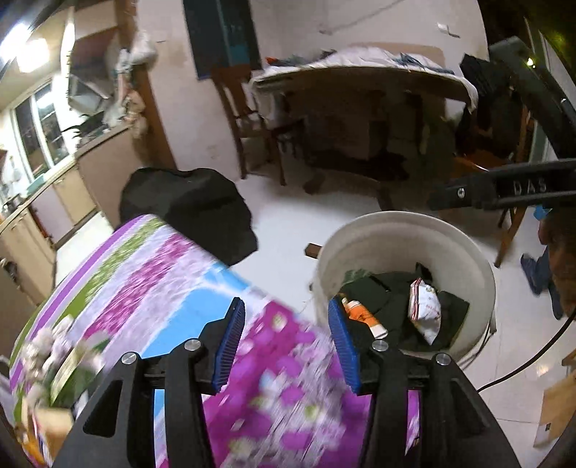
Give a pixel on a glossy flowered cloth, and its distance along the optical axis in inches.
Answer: column 150, row 288, 8.6 in
